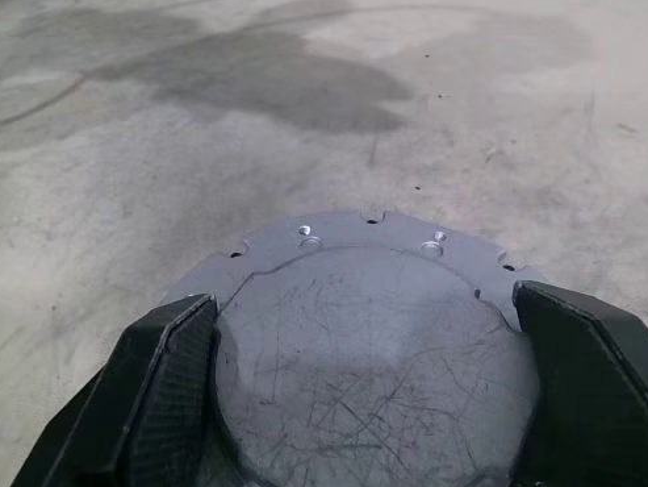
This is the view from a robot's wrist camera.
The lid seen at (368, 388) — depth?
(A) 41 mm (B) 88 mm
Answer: (B)
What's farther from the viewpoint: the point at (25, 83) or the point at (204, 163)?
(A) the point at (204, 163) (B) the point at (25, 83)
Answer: (B)
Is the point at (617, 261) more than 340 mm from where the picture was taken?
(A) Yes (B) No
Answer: (B)
